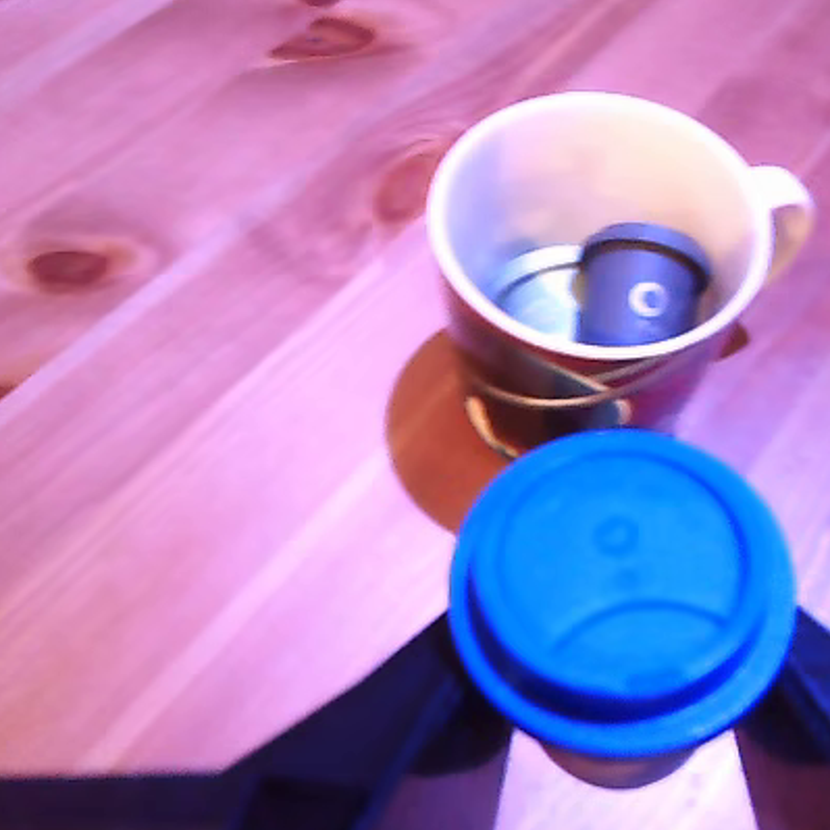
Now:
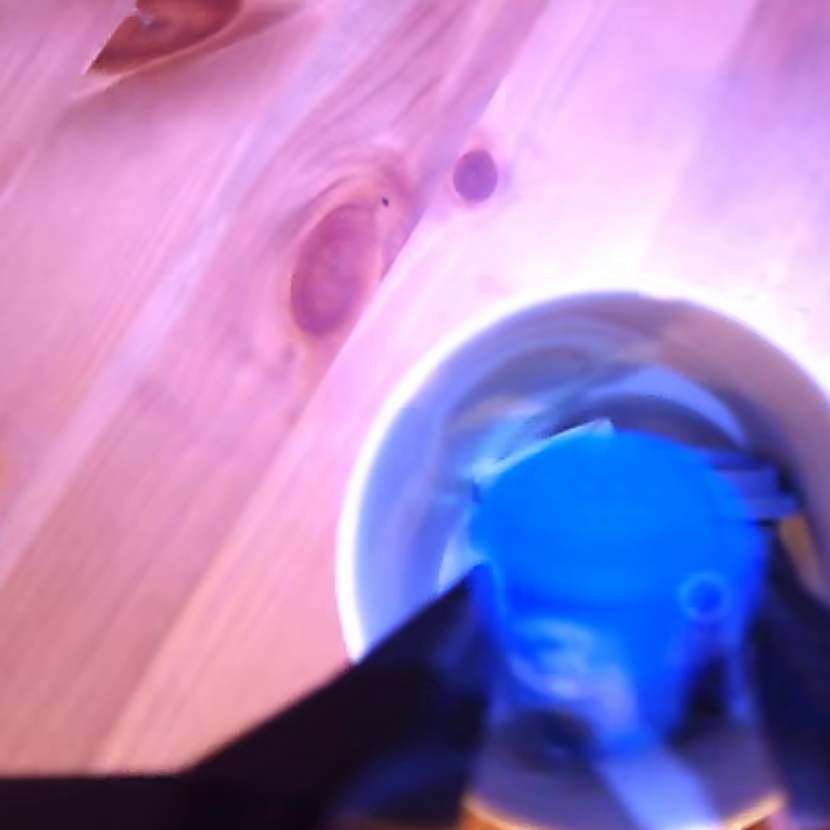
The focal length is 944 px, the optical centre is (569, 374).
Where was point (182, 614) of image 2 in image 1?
[252, 370]
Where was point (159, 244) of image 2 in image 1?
[289, 153]
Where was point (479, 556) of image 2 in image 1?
moved
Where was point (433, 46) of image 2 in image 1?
[498, 81]
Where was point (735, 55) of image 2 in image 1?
[695, 118]
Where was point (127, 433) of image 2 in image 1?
[240, 255]
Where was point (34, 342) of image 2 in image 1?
[187, 192]
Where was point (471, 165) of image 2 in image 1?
hidden
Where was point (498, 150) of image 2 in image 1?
hidden
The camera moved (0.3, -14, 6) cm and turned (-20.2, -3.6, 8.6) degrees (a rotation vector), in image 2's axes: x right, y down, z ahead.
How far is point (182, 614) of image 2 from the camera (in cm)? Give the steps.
Match in image 1: (252, 370)
Lens distortion: small
Corrected for the turn = (252, 370) rotated by (20.2, 3.6, -8.6) degrees = (278, 74)
Disparity in y = 74 - 614 = -540 px
Pixels from centre = 74 - 374 = -300 px
Depth = (focal length * move down - pixels from centre * move ahead) / disparity = (944 * (-14) - (-300) * 6) / (-540) = (-13216 - (-1800)) / (-540) = -11416 / (-540) = 21.1 cm
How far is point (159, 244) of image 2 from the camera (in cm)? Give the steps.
Match in image 1: (289, 153)
Lens distortion: small
Corrected for the turn = (289, 153) rotated by (20.2, 3.6, -8.6) degrees = (254, -188)
Disparity in y = -188 - 244 = -432 px
Pixels from centre = -188 - 374 = -562 px
Depth = (focal length * move down - pixels from centre * move ahead) / disparity = (944 * (-14) - (-562) * 6) / (-432) = (-13216 - (-3372)) / (-432) = -9844 / (-432) = 22.8 cm
